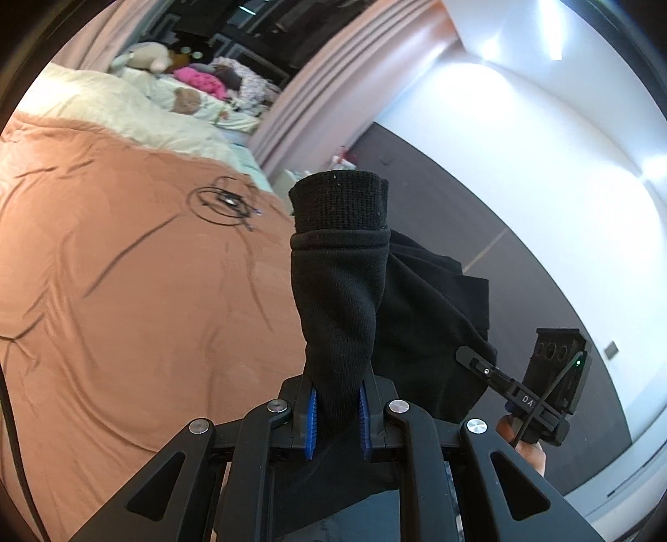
Find the distance between the orange bedspread near (125,300) and the camera. A rough figure will do.
=> 338 mm
Find the distance between the small black garment near (346,292) and the camera. A rough figure will do.
=> 89 mm
Find the distance between point (300,99) and the camera. A rough figure will do.
=> 1255 mm
